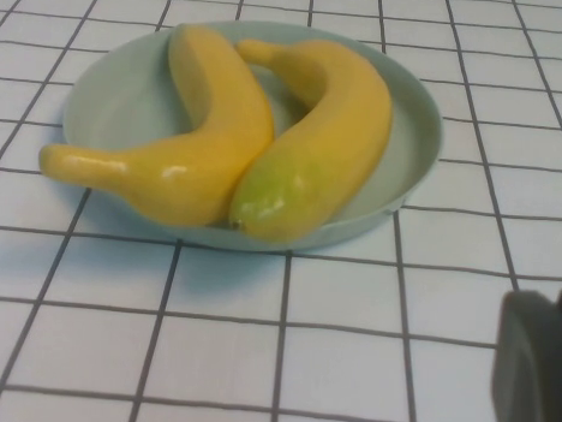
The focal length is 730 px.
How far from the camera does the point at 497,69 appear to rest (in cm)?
47.7

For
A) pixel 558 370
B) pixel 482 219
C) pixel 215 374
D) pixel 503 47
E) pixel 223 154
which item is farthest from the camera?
pixel 503 47

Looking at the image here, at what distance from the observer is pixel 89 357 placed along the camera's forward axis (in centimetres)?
28.2

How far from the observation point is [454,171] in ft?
1.280

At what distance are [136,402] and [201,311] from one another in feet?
0.161

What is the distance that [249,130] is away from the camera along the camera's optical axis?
326 millimetres

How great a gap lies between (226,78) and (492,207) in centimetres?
14.9

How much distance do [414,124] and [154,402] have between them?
21.6 cm

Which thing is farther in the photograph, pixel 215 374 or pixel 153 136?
pixel 153 136

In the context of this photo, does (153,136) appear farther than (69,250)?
Yes

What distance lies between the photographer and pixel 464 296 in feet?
1.050

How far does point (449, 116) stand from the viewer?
1.414 feet

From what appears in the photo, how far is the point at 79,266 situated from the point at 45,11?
0.251 meters

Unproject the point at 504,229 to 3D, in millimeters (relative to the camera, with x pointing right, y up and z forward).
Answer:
(109, -9, 356)

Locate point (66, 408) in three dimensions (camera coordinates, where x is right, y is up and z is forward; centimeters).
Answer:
(-7.7, -7.1, 26.5)

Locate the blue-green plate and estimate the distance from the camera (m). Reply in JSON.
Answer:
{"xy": [410, 137], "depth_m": 0.398}

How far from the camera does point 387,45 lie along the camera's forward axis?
0.491 m

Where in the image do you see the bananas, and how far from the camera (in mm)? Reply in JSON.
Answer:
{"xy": [201, 137], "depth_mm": 312}

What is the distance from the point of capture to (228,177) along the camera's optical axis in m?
0.300
